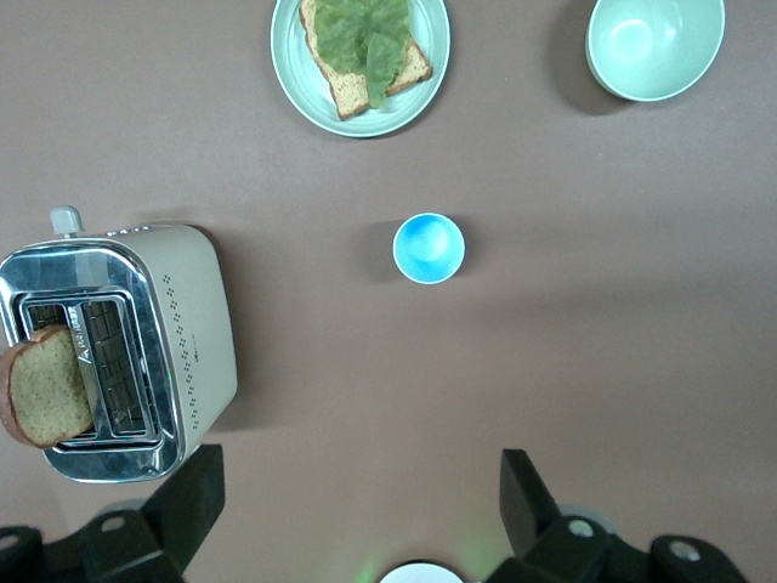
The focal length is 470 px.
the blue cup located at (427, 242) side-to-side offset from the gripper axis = 53 mm right
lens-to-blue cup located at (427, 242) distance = 582 mm
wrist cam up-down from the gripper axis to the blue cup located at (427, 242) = 92 mm up
